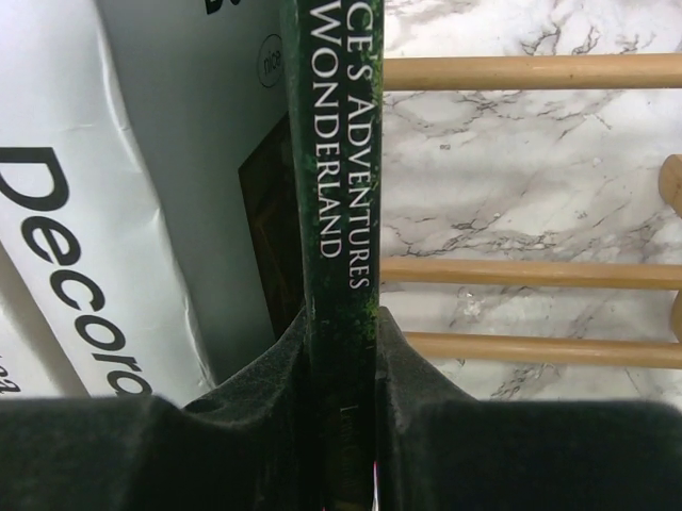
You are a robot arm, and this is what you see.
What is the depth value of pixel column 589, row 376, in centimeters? around 29.4 centimeters
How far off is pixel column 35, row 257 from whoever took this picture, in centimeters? around 9.6 centimeters
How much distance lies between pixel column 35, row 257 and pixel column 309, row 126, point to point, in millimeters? around 64 millimeters
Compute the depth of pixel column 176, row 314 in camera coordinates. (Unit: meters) around 0.103 meters
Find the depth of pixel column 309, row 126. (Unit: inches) around 2.9 inches
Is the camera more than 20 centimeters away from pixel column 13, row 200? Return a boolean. false
